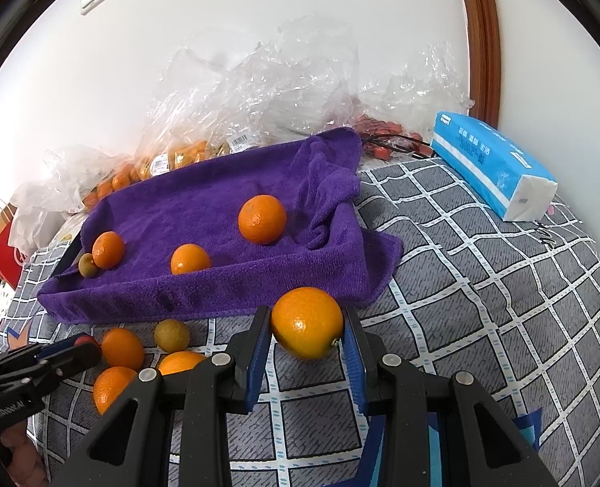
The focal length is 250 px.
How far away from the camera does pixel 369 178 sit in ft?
0.869

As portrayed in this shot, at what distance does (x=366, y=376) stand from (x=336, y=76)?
1.010ft

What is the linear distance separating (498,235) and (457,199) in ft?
0.181

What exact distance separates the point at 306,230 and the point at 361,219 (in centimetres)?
5.1

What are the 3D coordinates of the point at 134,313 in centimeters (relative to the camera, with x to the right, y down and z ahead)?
(-12.5, 5.2, 15.1)

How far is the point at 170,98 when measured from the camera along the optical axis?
32.8 centimetres

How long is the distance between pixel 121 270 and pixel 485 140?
39.4 centimetres

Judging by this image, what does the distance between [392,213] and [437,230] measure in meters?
0.043

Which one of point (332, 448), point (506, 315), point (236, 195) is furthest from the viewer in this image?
point (236, 195)

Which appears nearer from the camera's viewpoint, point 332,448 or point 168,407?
point 168,407

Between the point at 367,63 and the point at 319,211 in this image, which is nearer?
the point at 319,211

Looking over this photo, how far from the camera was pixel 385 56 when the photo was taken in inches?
13.65

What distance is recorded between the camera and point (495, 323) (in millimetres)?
102

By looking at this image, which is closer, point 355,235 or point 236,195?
point 355,235

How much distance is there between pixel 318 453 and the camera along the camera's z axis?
0.283 ft

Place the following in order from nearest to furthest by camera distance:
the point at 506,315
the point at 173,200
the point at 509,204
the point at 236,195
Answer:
1. the point at 506,315
2. the point at 509,204
3. the point at 236,195
4. the point at 173,200

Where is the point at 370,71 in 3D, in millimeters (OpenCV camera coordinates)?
(130, -325, 369)

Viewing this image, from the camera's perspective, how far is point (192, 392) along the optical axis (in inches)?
2.32

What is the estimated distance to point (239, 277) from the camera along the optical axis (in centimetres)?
14.1

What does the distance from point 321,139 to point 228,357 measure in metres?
0.269

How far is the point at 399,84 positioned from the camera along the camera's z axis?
0.337 metres

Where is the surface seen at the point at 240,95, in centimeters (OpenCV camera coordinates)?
(-9.3, -22.8, 32.5)

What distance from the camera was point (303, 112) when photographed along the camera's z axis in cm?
30.2
